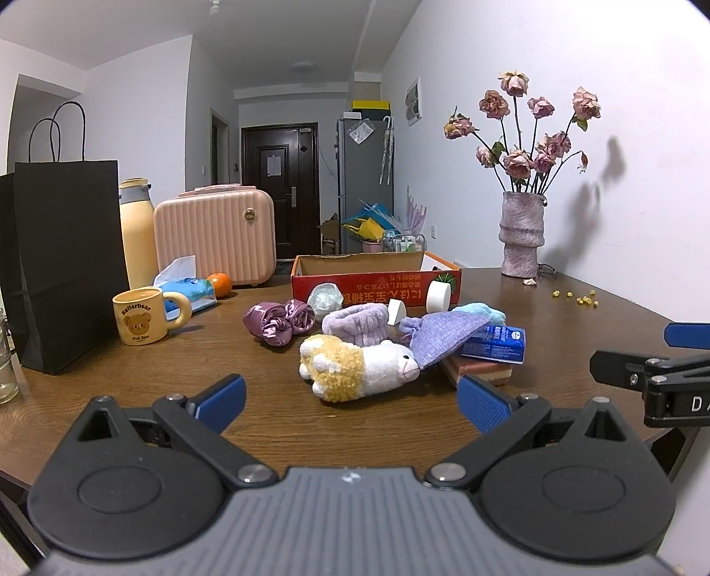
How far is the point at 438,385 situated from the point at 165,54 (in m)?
3.576

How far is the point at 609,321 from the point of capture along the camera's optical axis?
1.711 ft

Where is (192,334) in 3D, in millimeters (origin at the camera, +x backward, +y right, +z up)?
(-523, -276, -66)

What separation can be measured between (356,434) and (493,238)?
135.7 cm

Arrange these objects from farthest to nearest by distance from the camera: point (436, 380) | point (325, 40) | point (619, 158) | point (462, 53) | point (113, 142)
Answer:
point (325, 40) > point (113, 142) > point (462, 53) > point (619, 158) > point (436, 380)

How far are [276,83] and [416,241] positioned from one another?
140.50 inches

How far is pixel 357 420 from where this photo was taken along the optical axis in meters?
0.314

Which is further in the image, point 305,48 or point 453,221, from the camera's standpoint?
point 305,48

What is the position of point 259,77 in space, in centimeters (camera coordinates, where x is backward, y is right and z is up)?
(-370.5, -127.6, 299.9)

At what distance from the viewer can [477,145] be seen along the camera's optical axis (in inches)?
57.39

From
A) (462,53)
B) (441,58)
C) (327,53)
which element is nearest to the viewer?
(462,53)

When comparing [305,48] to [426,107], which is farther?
[305,48]

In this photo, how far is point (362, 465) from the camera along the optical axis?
0.829 feet

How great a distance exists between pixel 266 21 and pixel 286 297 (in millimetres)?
3041

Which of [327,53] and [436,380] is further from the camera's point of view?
[327,53]

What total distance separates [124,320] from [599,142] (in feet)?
3.925

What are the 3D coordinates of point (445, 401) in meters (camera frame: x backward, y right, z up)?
(-0.338, 0.101, -0.115)

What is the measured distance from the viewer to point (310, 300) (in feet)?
1.807

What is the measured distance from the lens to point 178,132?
2455 mm

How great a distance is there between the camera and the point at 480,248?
5.093ft

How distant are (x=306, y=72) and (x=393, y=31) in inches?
69.30

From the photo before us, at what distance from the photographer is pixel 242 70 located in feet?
11.129

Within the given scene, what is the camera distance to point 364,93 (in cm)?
356.5
